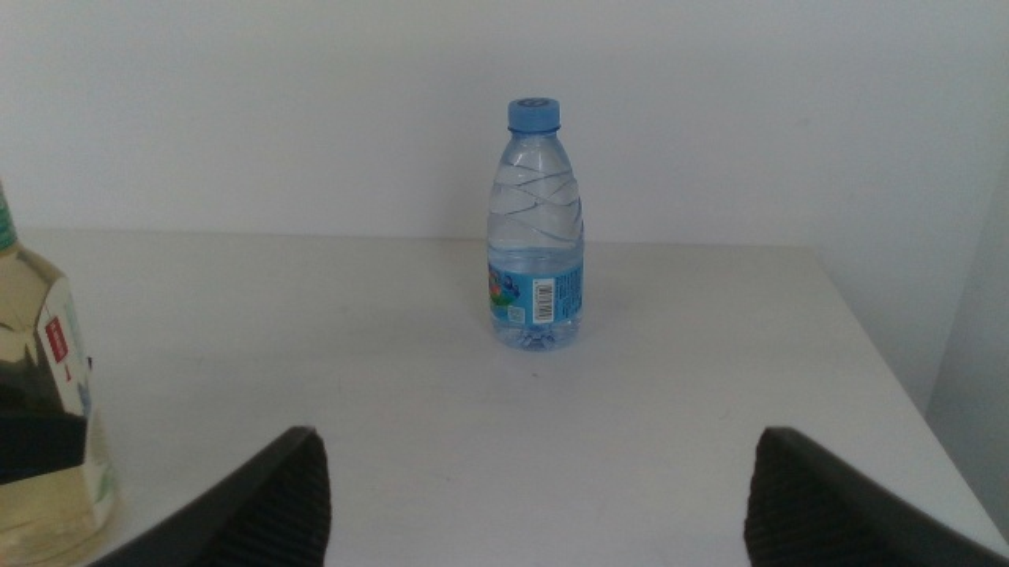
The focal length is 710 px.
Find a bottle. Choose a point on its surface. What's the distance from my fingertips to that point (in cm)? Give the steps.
Where the fingertips would meet: pixel (543, 473), depth ≈ 11.9 cm
Bottle: pixel (533, 218), depth ≈ 45.3 cm
Ahead = object depth - fingertip depth = 45.3 - 11.9 = 33.4 cm
Right of the fingertips ≈ 1.3 cm
Down from the fingertips ≈ -7.3 cm
Distance = √(ahead² + right² + down²) = √(33.4² + 1.3² + (-7.3)²) = 34.2 cm
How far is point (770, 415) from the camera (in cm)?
43.2
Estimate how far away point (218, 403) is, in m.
0.444
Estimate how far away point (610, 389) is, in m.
0.457
